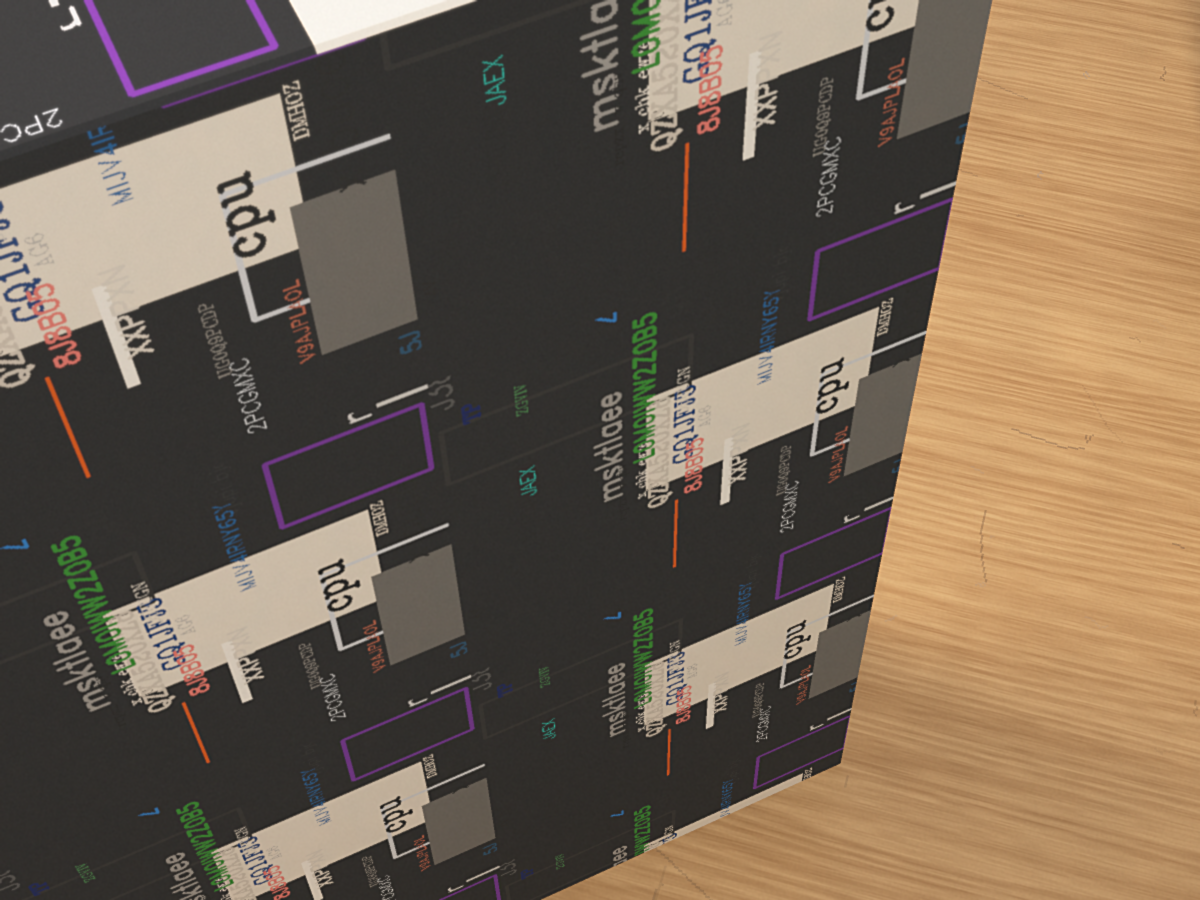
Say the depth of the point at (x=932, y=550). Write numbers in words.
fifty-five centimetres
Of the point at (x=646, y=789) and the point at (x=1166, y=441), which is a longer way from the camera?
the point at (x=1166, y=441)
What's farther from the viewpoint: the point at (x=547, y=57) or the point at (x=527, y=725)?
the point at (x=527, y=725)
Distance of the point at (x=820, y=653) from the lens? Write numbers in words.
forty-five centimetres
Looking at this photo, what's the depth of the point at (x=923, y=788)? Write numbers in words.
fifty-one centimetres
